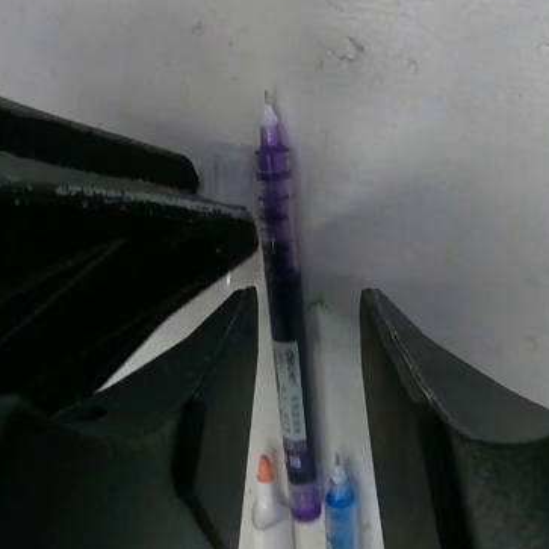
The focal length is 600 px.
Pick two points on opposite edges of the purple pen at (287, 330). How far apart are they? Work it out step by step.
Physical size ≈ 12.2 cm
Opposite edges: (266, 94), (305, 520)
Size in the image = sqrt((305 - 266)^2 + (520 - 94)^2) = 428 px
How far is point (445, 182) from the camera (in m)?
0.14
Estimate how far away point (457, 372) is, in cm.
9.1
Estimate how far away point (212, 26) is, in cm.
15.3
